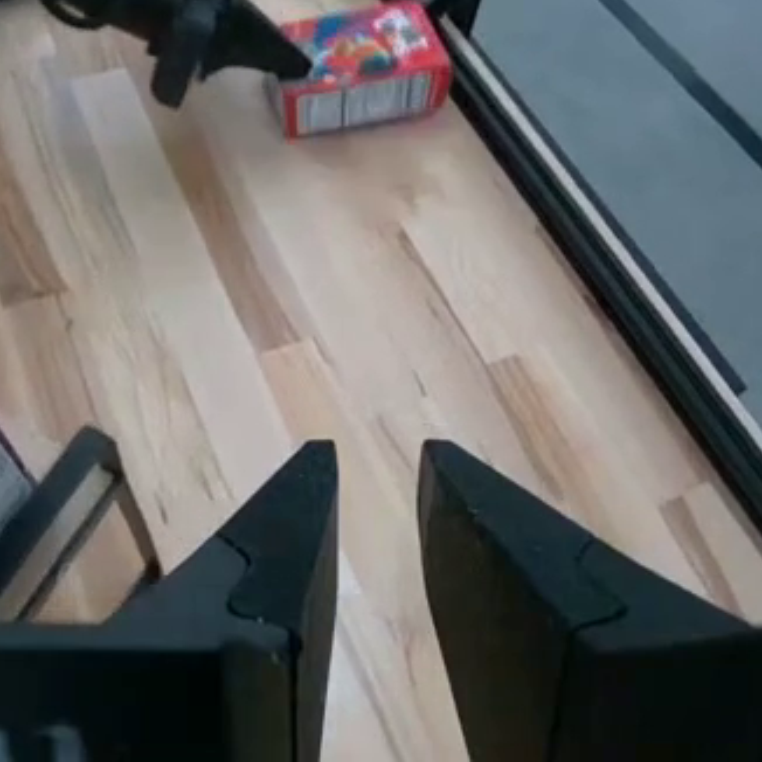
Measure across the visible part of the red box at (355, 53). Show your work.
True size: about 8.5 cm
Endpoints: (348, 12), (367, 125)
Size in pixels = sqrt((367 - 348)^2 + (125 - 12)^2) = 115 px
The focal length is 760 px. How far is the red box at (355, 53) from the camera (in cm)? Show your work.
Depth = focal length * true size / size in pixels = 760 * 8.5 / 115 = 56.2 cm
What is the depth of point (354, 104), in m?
0.558
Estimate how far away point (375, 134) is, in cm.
57.0
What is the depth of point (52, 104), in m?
0.556
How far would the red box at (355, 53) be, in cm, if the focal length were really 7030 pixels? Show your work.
Depth = focal length * true size / size in pixels = 7030 * 8.5 / 115 = 519.6 cm
